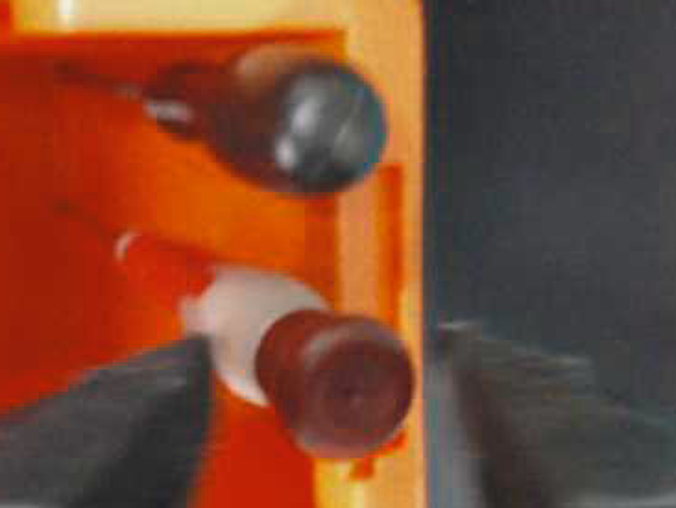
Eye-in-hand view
How far back from the lens is the spot at column 438, row 305 (cm)?
Answer: ~38.7 cm
How far back from the lens is the red screwdriver seen at column 311, row 370 (cm)?
Answer: ~14.9 cm
How far back from the lens is the spot at column 10, row 333 (cm)?
Answer: ~30.8 cm
How far back from the lens is the spot at column 32, row 111 (cm)?
Answer: ~30.3 cm
How far back from the lens is the spot at column 220, row 34 (cm)?
Answer: ~17.9 cm
How far back from the lens is the spot at column 466, row 181 (cm)?
Answer: ~37.0 cm
distance from camera to the spot at column 660, row 285 (cm)?
Answer: ~31.8 cm
In three-dimensional space, how far apart are the spot at column 617, row 290 and the red screwdriver seen at column 311, row 370 (cm)?
Answer: ~19.8 cm
